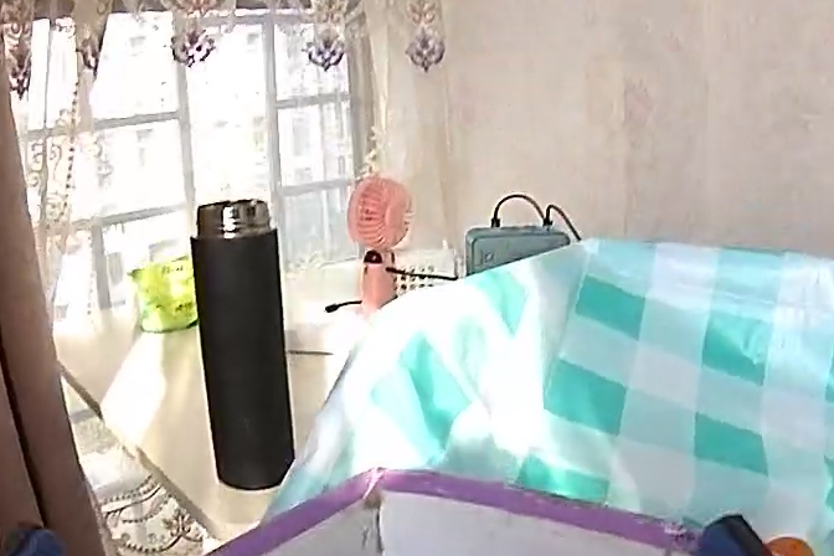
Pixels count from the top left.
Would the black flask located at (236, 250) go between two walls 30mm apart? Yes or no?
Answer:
no
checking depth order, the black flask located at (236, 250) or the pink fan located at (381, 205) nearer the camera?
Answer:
black flask
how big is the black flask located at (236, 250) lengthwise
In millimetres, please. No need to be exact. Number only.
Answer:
217
